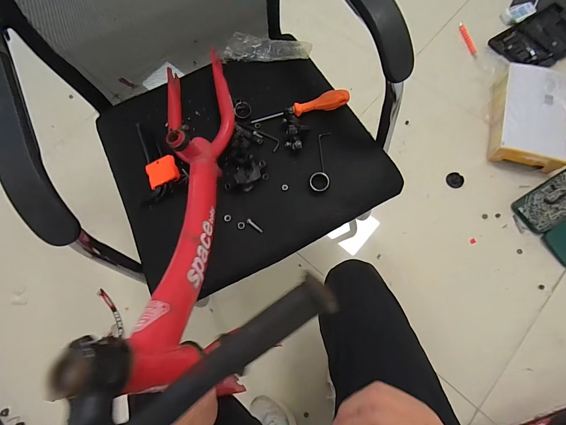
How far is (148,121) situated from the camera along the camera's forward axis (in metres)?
0.59

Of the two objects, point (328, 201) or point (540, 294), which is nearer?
point (328, 201)

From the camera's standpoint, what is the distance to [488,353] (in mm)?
846

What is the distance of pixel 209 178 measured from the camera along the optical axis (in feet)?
1.61

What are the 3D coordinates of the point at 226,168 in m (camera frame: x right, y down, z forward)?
(-0.106, -0.083, 0.563)

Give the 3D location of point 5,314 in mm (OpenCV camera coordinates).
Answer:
(-884, 325, 944)

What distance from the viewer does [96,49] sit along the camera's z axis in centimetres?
103.9

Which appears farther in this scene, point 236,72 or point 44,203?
point 236,72

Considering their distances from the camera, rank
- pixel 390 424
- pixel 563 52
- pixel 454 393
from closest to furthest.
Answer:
pixel 390 424, pixel 454 393, pixel 563 52

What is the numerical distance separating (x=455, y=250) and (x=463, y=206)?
0.15m

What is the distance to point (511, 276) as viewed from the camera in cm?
89.4

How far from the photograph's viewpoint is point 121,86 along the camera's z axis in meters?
1.17

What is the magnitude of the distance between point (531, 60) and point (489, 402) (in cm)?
116.1

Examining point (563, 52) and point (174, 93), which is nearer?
point (174, 93)

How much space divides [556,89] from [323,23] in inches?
33.11

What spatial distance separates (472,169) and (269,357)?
2.904 feet

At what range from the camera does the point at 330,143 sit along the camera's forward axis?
0.55 m

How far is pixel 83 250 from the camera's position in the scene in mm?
404

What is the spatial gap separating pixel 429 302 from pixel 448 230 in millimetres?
245

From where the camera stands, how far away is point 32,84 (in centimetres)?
96.7

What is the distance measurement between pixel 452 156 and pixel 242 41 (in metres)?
0.79

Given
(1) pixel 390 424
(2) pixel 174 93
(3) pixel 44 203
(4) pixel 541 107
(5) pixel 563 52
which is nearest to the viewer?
(1) pixel 390 424

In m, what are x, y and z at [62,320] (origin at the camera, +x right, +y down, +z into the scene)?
(-0.722, 0.354, 0.973)
